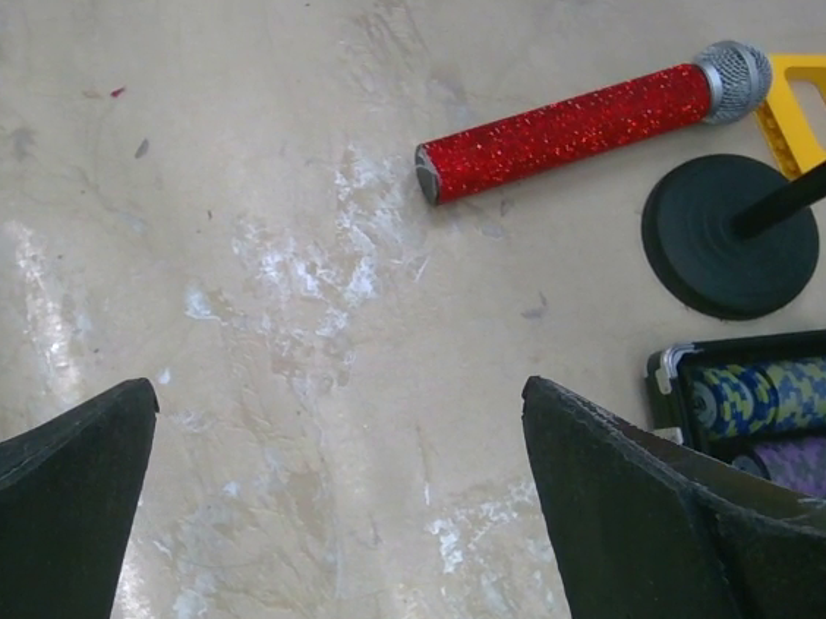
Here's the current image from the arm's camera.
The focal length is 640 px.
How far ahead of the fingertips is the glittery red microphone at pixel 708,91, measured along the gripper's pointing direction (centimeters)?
28.7 centimeters
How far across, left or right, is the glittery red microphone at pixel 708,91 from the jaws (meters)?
0.230 meters to the right
